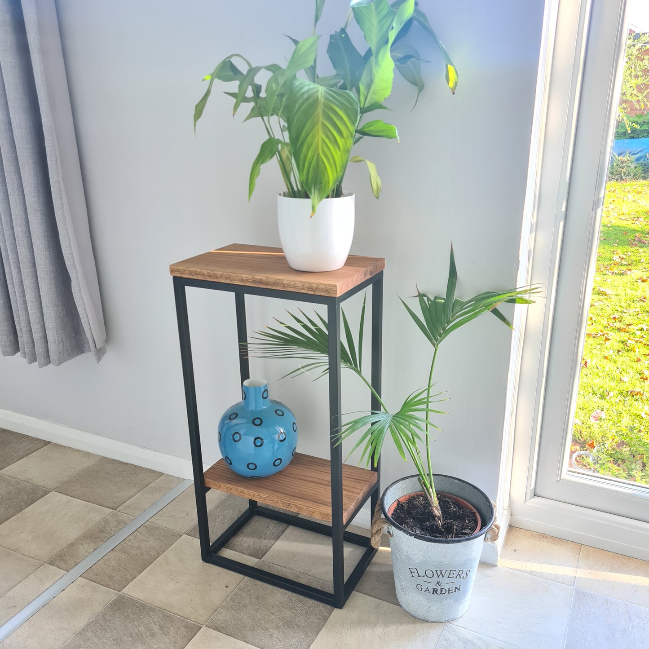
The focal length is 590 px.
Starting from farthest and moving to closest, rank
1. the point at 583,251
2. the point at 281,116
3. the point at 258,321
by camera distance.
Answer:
the point at 258,321 > the point at 583,251 > the point at 281,116

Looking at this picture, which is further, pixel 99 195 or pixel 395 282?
pixel 99 195

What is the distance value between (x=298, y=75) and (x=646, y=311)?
1.06 metres

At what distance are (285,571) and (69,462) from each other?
39.9 inches

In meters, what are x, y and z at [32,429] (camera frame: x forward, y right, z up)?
(2.37, -1.16, -0.42)

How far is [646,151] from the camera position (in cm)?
139

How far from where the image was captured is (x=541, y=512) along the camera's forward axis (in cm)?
175

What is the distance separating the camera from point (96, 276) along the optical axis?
6.49 ft

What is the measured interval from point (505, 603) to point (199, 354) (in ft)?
3.73

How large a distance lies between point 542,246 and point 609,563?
90 centimetres

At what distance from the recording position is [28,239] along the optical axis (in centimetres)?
186

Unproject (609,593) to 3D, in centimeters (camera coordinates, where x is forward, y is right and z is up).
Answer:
(154, 74, -70)

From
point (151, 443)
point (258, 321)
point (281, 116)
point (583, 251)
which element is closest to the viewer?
point (281, 116)

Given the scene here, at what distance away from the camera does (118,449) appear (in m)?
2.20

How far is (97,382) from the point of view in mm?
2166

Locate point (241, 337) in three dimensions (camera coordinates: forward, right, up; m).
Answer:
(1.72, -0.24, -0.04)

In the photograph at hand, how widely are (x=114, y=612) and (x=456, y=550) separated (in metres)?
0.88

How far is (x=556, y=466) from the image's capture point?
172cm

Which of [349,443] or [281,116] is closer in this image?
[281,116]

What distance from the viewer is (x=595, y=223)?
4.84ft

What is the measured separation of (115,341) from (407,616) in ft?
4.25

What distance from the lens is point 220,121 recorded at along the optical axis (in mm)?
1632

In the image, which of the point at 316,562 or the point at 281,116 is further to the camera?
the point at 316,562
